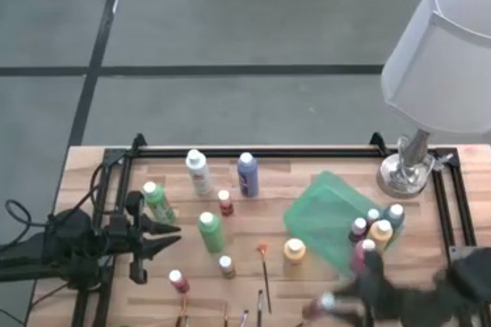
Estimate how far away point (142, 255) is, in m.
0.828
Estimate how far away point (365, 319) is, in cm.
68.5
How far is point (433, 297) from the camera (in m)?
0.572
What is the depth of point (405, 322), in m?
0.660
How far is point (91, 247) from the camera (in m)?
0.819
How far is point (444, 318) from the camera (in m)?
0.563
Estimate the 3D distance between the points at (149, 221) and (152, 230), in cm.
2.7
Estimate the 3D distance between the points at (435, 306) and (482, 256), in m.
0.131
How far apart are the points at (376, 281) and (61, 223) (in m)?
0.557
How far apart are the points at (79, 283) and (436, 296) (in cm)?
73.6
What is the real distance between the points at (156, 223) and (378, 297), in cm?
46.8
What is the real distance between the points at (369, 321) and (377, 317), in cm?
6.0
